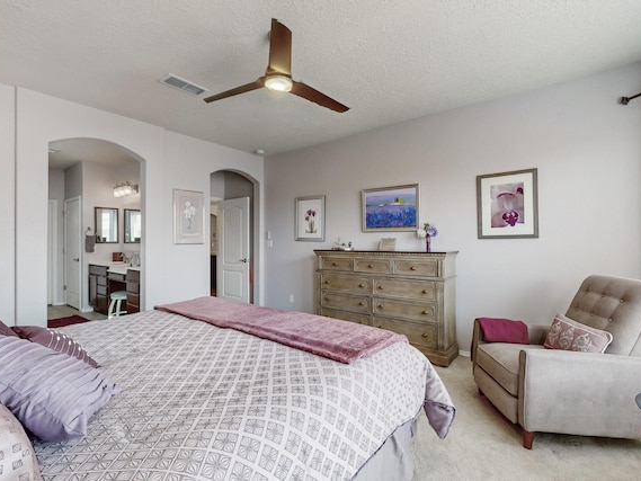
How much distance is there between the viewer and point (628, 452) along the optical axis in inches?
75.6

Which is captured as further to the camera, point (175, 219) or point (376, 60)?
point (175, 219)

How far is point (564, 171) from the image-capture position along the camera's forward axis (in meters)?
2.93

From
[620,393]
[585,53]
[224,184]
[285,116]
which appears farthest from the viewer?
[224,184]

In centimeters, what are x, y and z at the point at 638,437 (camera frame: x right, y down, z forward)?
(184, 114, 186)

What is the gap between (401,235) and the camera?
3880 millimetres

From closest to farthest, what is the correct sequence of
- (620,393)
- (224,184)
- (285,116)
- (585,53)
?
(620,393) < (585,53) < (285,116) < (224,184)

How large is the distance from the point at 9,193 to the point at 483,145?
15.4 feet

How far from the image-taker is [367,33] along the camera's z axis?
218 centimetres

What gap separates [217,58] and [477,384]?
3350 millimetres

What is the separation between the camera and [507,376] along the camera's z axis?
6.84 ft

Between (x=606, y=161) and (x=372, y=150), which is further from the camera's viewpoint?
(x=372, y=150)

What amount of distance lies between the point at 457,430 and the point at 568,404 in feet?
2.20

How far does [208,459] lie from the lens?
2.75ft

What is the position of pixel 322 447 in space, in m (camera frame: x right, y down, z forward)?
(0.01, 0.72, 1.08)

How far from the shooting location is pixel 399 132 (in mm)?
3903

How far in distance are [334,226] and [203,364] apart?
10.6 ft

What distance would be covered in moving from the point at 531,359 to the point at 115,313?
537 cm

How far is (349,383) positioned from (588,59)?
3.16m

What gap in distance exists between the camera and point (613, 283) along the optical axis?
7.45 ft

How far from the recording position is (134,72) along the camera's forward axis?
2640 millimetres

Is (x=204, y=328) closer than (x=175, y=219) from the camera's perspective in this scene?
Yes

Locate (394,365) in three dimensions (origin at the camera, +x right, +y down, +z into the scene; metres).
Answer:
(0.37, 0.62, 1.57)
